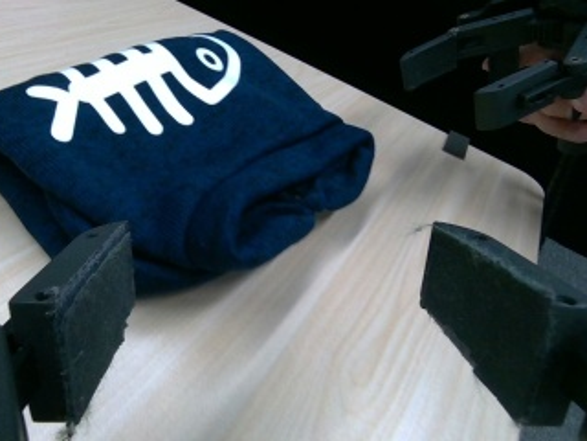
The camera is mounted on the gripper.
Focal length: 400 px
[INFO] the fabric observed depth: 21.8 centimetres.
[INFO] the fabric width across: 19.8 centimetres.
